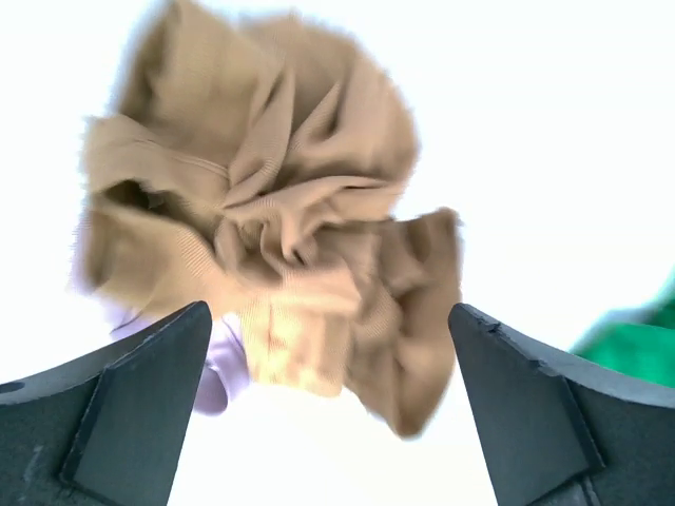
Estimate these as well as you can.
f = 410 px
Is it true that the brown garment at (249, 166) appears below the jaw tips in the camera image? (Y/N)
N.
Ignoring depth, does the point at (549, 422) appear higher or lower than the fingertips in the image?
The point at (549, 422) is lower in the image.
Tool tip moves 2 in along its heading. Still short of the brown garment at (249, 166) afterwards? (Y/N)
Y
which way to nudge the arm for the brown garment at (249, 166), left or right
Hmm, left.
